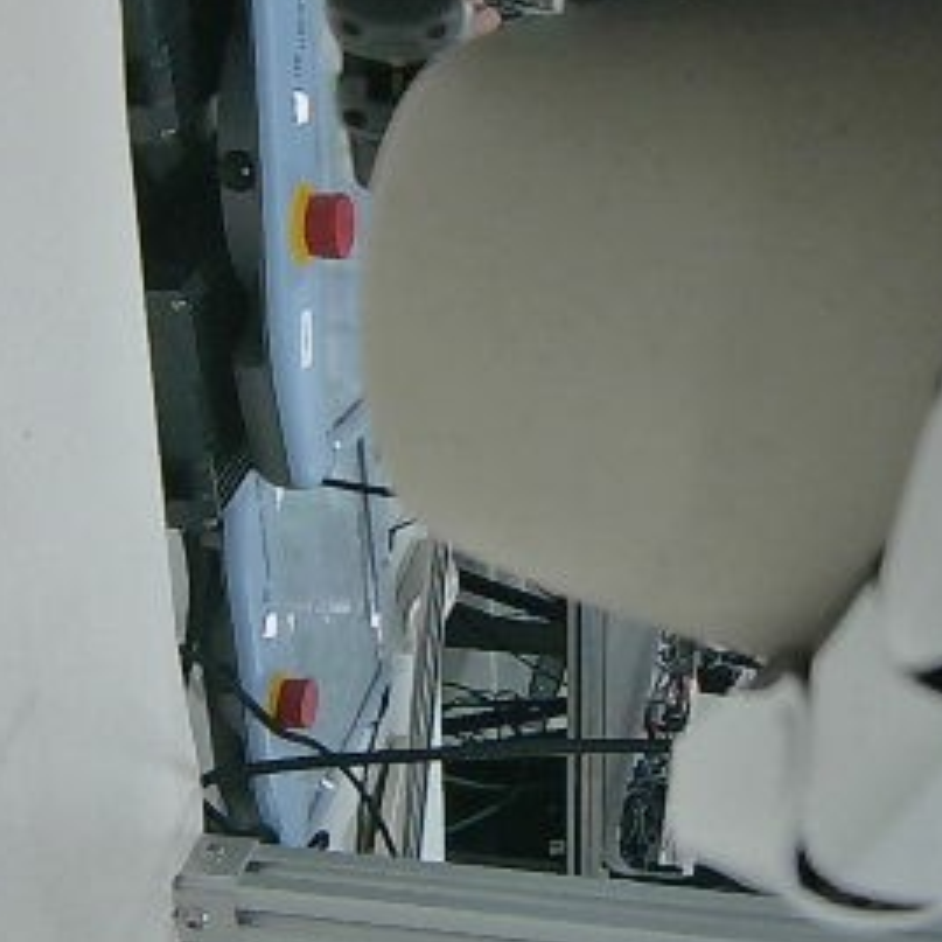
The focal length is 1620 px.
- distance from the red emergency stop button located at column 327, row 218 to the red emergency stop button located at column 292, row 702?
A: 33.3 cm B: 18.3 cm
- A
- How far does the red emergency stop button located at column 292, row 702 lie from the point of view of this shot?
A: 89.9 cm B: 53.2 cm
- A
